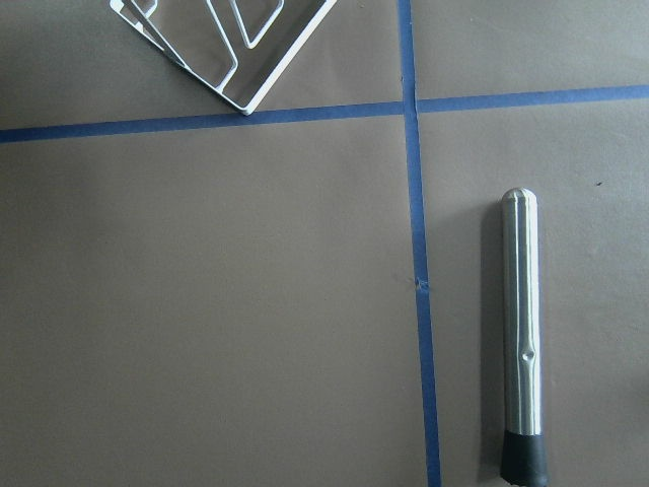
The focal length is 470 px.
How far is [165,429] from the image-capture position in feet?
1.170

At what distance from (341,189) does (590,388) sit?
9.37 inches

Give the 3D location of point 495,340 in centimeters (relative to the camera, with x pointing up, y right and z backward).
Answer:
(-7.0, 12.7, -35.3)

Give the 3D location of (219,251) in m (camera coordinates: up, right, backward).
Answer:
(-0.004, -0.080, -0.358)

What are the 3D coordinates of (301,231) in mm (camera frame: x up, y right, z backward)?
(11, -18, -357)

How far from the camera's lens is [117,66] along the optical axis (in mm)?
361

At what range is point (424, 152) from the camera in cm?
35.6

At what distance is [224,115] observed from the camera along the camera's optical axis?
35.9 cm

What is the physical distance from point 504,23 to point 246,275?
0.272 metres

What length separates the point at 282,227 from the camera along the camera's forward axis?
357 mm

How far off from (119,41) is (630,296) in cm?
43.2

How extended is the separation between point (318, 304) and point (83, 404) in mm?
194

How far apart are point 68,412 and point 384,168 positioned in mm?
303

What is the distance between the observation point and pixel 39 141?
0.362 meters

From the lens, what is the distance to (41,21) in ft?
1.190

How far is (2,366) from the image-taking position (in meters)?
0.360

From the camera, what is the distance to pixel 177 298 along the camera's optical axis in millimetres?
358

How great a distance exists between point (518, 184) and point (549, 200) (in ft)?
0.084
